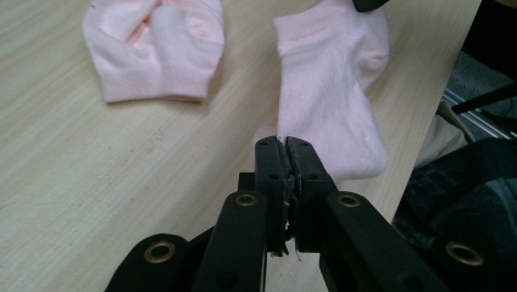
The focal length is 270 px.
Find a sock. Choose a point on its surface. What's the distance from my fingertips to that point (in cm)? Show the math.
Where the fingertips would meet: at (281, 163), depth ≈ 11.4 cm
Sock: at (155, 39), depth ≈ 16.9 cm
Ahead = object depth - fingertip depth = 16.9 - 11.4 = 5.5 cm
Right of the fingertips ≈ -7.6 cm
Down from the fingertips ≈ -7.6 cm
Straight-line distance = √(ahead² + right² + down²) = √(5.5² + (-7.6)² + (-7.6)²) = 12.1 cm
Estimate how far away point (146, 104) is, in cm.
17.1
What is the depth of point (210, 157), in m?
0.16
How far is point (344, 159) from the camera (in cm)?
12.2
